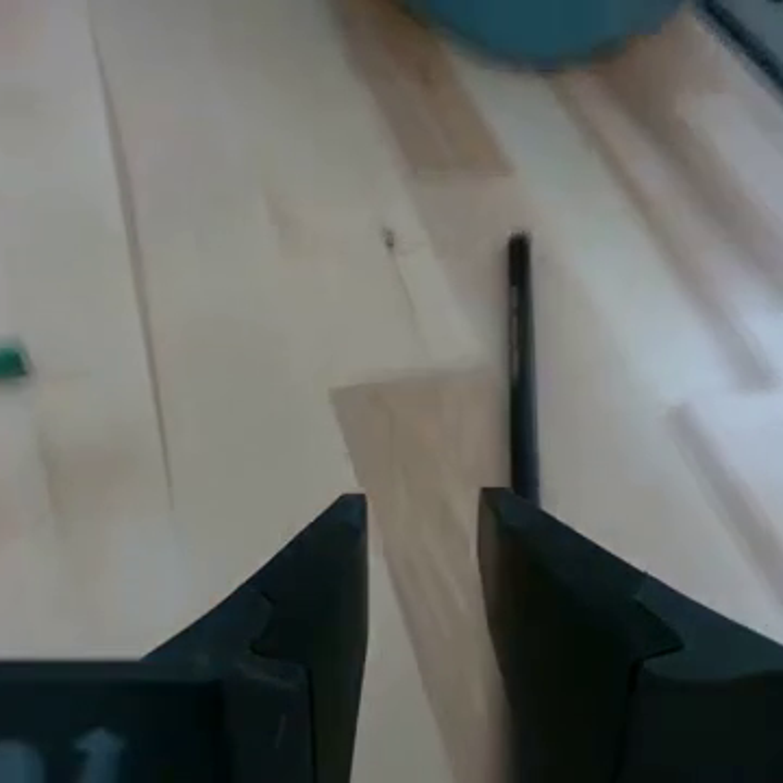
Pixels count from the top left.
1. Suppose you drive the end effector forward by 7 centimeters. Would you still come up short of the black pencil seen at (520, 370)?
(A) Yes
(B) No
A
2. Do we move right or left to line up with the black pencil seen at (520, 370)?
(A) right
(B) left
A
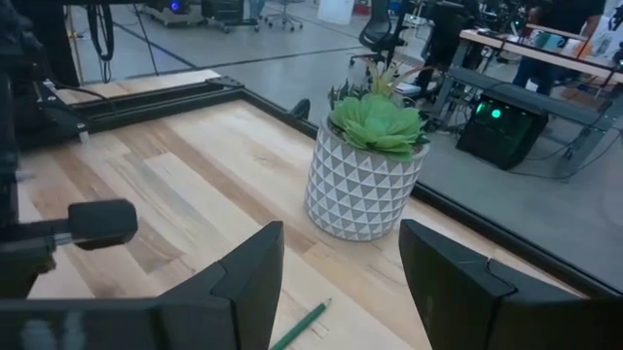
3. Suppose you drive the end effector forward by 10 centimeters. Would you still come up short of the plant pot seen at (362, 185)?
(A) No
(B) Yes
B
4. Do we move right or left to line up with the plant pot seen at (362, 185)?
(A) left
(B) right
B
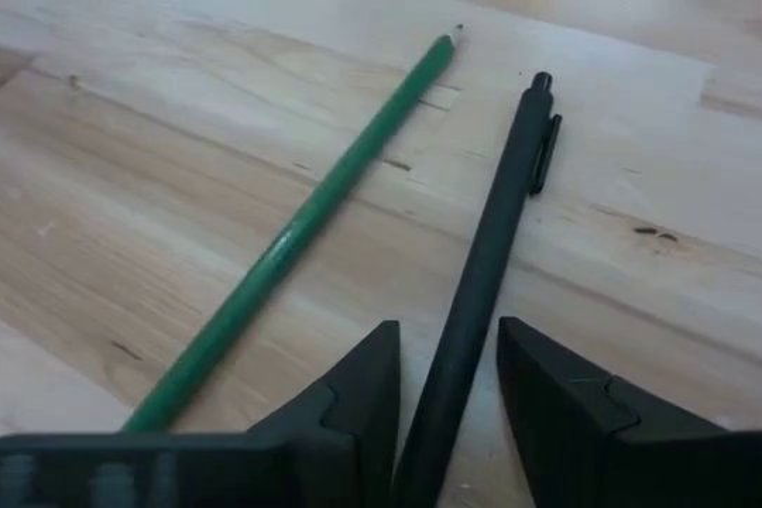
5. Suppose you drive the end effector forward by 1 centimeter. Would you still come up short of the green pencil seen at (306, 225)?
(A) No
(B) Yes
B
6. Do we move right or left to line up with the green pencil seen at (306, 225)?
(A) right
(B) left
B
